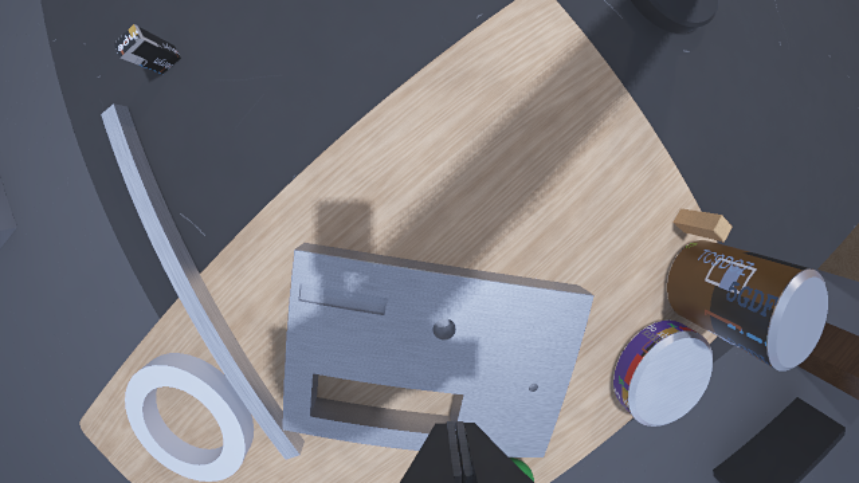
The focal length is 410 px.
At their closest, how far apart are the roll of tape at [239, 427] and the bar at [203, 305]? Roughly 1.0 cm
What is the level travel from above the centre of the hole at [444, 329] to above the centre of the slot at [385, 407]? Roughly 7.0 cm
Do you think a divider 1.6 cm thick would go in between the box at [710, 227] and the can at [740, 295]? No
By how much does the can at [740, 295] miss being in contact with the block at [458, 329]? Roughly 7.8 cm
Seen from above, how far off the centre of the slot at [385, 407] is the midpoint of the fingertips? Roughly 8.4 cm
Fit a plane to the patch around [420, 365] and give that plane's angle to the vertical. Roughly 90 degrees
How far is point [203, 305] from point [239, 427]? Roughly 9.6 cm
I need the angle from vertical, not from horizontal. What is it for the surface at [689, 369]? Roughly 90 degrees
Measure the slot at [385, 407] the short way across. Roughly 3.5 cm
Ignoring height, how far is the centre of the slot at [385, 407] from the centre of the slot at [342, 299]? Roughly 8.2 cm
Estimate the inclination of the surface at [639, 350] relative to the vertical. Roughly 1 degree
